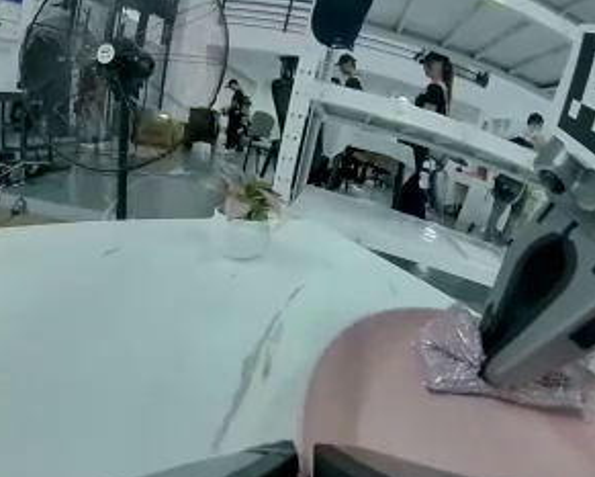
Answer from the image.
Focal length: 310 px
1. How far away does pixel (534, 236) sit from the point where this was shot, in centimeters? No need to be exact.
approx. 17 cm
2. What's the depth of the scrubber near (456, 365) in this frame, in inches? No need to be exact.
approx. 7 in
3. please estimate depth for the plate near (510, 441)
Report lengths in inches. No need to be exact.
approx. 5 in
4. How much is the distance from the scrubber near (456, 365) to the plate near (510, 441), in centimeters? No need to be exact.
approx. 6 cm
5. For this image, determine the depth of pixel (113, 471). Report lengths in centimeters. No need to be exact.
approx. 9 cm
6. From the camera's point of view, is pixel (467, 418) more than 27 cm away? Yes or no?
no
